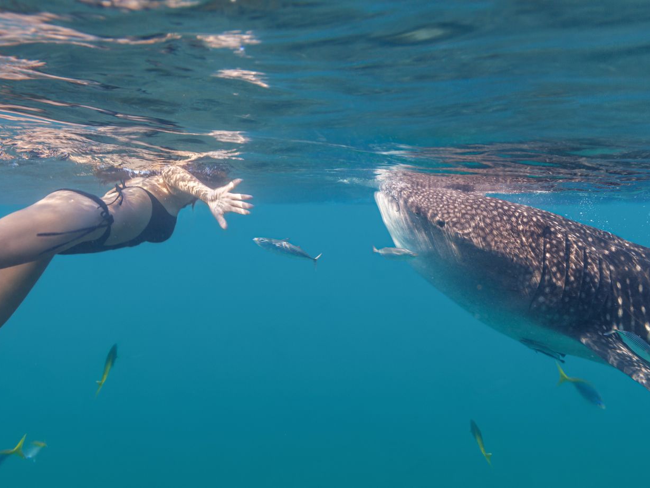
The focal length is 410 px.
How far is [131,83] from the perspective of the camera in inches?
250

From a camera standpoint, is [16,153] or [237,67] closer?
[237,67]

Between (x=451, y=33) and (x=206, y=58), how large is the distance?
3057 mm

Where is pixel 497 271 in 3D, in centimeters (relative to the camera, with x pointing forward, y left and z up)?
(481, -209, -33)

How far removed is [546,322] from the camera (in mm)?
4736

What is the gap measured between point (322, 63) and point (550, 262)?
3.88 m

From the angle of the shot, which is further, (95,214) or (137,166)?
(137,166)

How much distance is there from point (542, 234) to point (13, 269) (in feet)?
18.9

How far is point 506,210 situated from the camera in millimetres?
5540

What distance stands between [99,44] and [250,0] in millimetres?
2141

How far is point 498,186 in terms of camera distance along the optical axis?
48.3ft

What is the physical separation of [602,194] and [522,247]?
1597 centimetres

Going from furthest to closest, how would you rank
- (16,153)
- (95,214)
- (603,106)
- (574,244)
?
1. (16,153)
2. (603,106)
3. (574,244)
4. (95,214)

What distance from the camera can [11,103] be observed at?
24.6 feet

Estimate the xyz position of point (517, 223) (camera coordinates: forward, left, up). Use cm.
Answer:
(527, -257, 27)

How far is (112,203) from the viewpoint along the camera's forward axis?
488cm

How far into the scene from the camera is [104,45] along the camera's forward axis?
507cm

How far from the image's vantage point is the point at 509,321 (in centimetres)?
500

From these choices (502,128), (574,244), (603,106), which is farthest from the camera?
(502,128)

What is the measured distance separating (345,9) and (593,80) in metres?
3.87

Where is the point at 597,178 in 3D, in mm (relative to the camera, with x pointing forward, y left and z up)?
(13228, -9275, 2236)

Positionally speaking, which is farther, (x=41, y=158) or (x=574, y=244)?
(x=41, y=158)

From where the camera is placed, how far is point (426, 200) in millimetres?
5731
